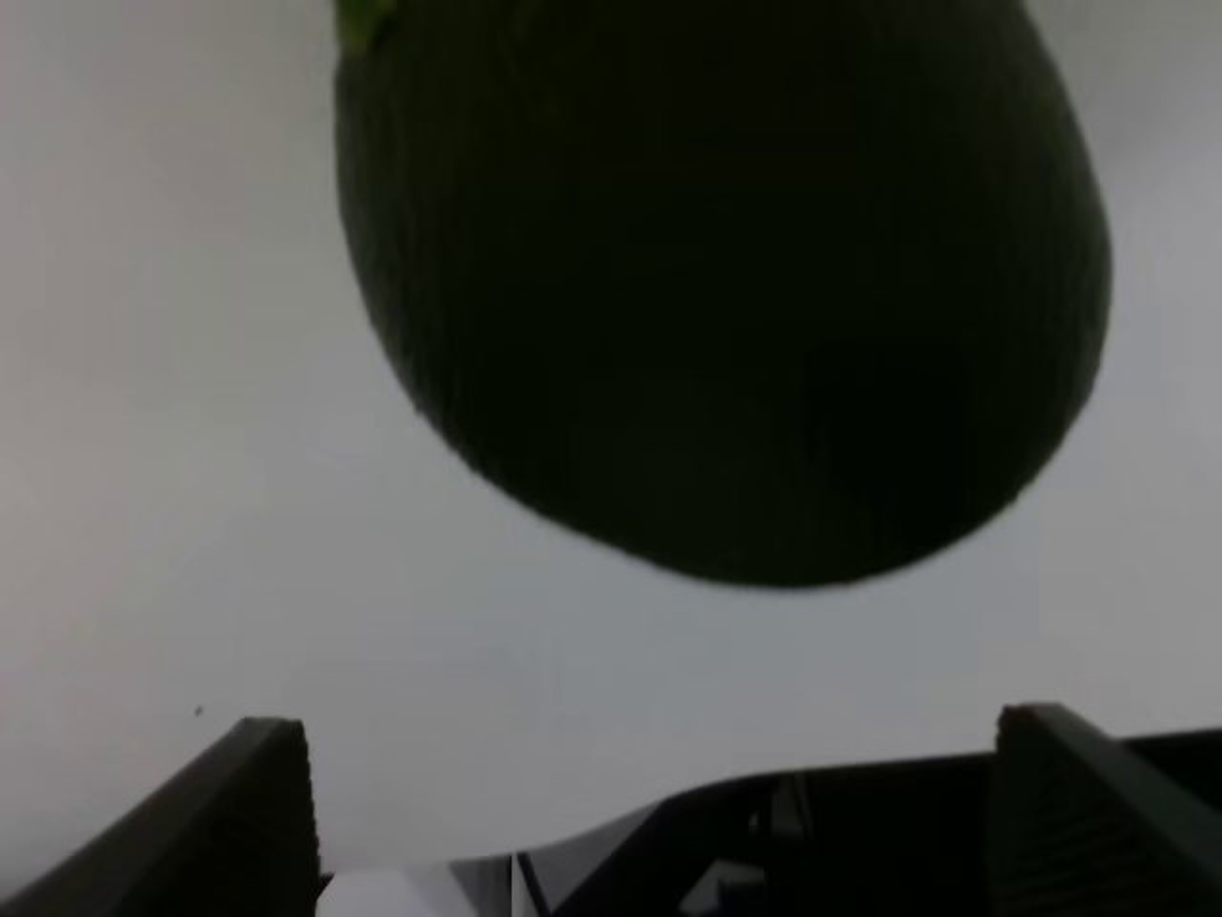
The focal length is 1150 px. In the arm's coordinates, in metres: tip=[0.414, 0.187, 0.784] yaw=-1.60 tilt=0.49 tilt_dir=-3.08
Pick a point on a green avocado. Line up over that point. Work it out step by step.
Green avocado: at (739, 277)
Where the gripper would land: (616, 300)
Gap right in the image ≈ 0.007 m
Gap up in the image ≈ 0.053 m
Image right, in the arm's axes = (cos(yaw), sin(yaw)) = (cos(-1.60), sin(-1.60)) = (-0.029, -1.000)
Image up, in the arm's axes = (-sin(yaw), cos(yaw)) = (1.000, -0.029)
Move = gap right · image right + gap up · image up = 0.007 · (-0.029, -1.000) + 0.053 · (1.000, -0.029) = (0.053, -0.009) m
Goal = tip + move = (0.414, 0.187) + (0.053, -0.009) = (0.467, 0.178) m
Distance to move = √(0.053² + (-0.009)²) = 0.054 m
Lined up before the move (within 0.02 m)? 0.054 ≥ 0.02, so no
